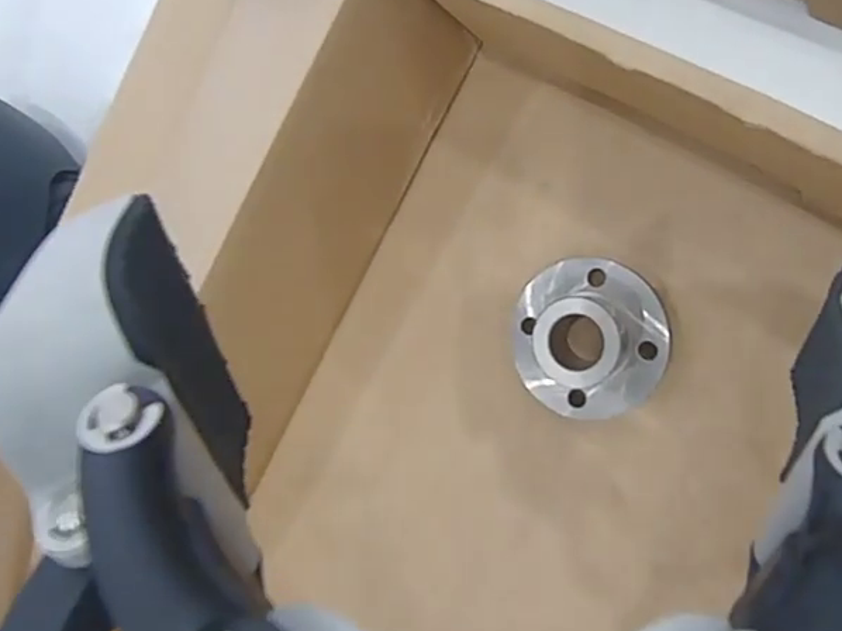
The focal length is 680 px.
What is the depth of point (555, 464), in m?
0.240
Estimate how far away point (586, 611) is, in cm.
23.2
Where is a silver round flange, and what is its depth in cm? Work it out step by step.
Position in the image: (590, 330)
Edges: (591, 258), (591, 419)
Span in the image = 419 − 258 = 161 px
True span ≈ 5.5 cm
Depth = focal length × true span / span in the image = 680 × 5.5 / 161 = 23.2 cm
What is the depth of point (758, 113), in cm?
16.1
